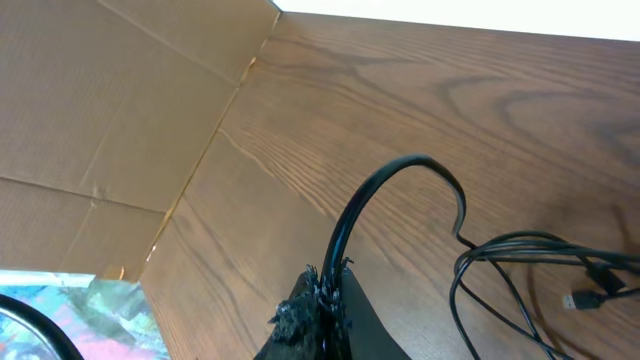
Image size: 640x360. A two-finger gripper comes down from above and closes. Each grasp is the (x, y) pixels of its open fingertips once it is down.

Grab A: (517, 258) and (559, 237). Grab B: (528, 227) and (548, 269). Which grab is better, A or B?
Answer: B

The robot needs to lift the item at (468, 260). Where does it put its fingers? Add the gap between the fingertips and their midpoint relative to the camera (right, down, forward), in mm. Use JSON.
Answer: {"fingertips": [[507, 264], [516, 232]], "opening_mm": 37, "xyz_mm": [214, 76, 353]}

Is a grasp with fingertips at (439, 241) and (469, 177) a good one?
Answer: Yes

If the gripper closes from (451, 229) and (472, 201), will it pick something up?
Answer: No

